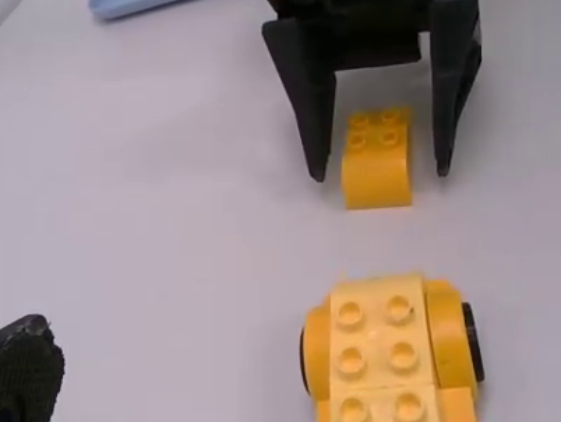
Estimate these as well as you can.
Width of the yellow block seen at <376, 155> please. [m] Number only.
0.030

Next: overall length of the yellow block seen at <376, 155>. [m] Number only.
0.048

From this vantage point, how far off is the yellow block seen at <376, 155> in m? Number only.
0.255

